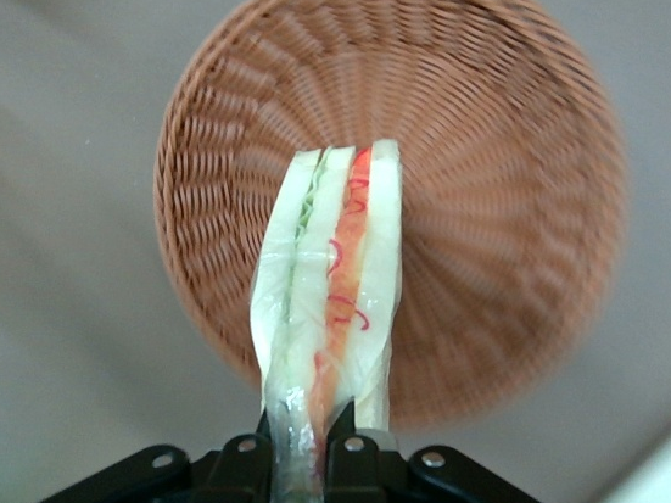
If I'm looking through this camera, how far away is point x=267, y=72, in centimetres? 32.5
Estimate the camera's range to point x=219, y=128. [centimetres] 33.6
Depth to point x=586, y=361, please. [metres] 0.328
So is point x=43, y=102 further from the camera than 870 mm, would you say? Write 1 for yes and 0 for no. 0
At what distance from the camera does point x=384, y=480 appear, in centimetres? 10.7
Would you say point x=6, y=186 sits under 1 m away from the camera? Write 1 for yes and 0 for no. 1
